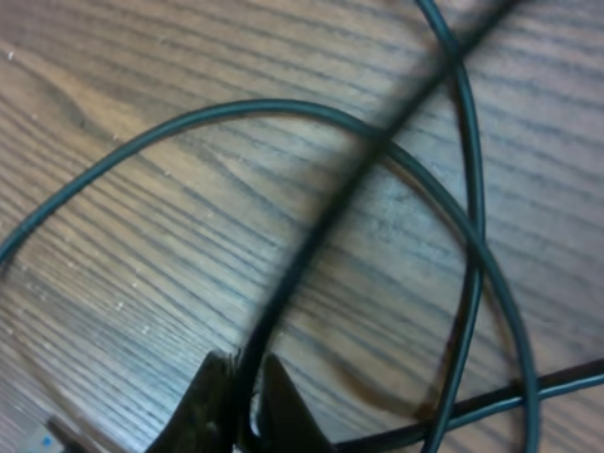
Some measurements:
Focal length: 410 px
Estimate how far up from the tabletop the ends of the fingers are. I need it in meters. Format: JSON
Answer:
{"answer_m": 0.044}
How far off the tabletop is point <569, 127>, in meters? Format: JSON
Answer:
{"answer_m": 0.000}
